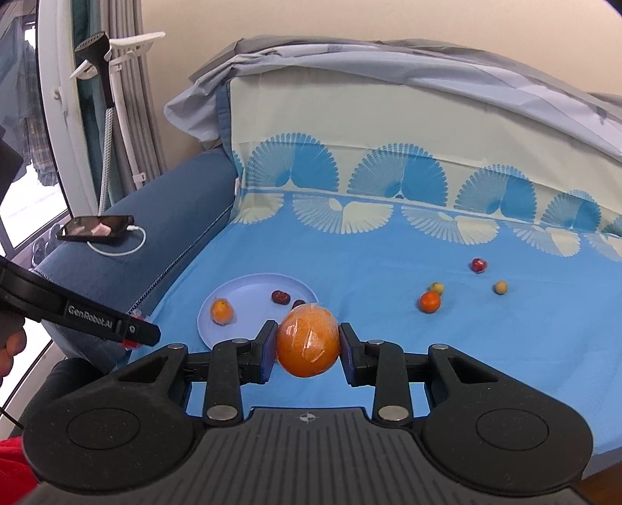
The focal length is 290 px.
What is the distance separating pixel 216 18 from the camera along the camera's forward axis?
2.410 ft

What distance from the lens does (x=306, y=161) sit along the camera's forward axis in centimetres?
77.6

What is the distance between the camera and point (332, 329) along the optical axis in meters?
0.129

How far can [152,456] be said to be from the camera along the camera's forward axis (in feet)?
0.127

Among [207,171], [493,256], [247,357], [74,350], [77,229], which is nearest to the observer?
[247,357]

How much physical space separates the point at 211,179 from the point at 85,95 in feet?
2.231

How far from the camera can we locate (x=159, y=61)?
86.0 centimetres

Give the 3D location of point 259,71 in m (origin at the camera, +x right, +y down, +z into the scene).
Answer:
(-0.143, -0.537, 0.691)

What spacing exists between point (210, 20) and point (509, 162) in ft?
3.624

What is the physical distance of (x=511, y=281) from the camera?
50.4 cm

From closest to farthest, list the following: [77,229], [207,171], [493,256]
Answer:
[77,229]
[493,256]
[207,171]

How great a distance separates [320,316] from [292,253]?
0.514m

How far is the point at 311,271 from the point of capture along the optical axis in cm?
58.7

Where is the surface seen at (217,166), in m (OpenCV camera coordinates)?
(-0.259, -0.264, 0.759)

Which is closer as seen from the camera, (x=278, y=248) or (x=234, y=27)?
(x=278, y=248)

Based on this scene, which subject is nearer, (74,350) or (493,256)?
(74,350)

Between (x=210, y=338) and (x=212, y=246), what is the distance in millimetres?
287

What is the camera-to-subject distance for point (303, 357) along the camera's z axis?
0.118m

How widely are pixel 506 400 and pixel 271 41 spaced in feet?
3.043

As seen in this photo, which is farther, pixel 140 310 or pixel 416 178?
pixel 416 178

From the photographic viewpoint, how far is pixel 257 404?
1.138 ft

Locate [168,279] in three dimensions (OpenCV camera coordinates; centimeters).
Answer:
(-28.3, 3.9, 53.7)

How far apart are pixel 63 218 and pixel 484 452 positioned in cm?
275.0
